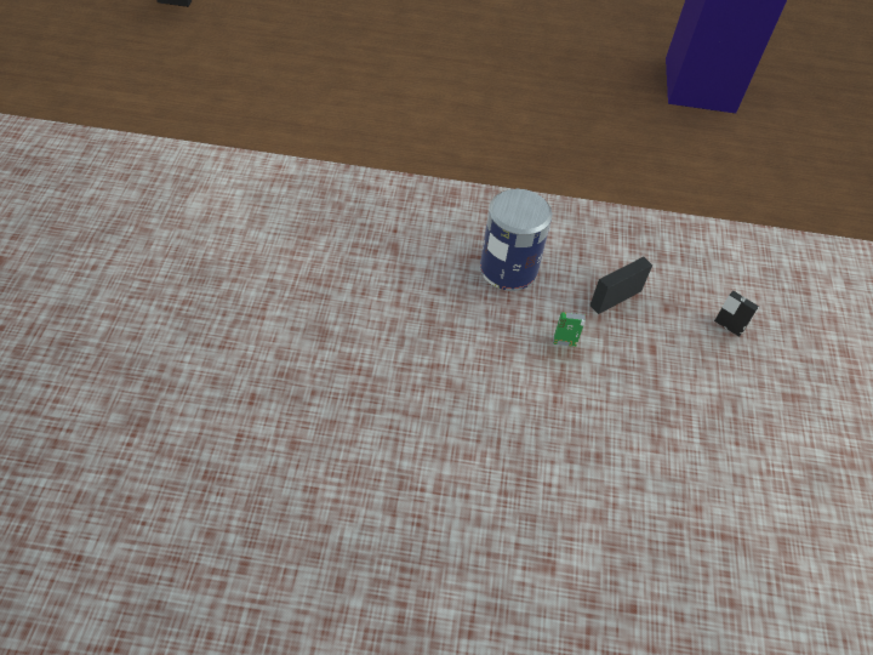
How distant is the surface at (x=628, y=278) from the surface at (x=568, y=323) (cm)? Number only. 10.3
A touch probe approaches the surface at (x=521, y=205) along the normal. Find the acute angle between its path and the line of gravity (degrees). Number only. 0
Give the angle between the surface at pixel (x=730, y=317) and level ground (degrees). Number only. 90
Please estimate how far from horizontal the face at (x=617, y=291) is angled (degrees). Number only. 90
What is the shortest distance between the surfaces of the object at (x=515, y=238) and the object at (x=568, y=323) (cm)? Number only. 7.8
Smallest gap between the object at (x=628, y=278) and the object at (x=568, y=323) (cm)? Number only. 5.2
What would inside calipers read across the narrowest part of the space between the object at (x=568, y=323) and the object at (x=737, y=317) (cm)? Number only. 18.0
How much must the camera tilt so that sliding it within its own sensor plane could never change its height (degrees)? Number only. 37
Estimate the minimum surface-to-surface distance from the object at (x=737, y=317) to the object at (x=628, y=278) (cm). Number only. 9.4
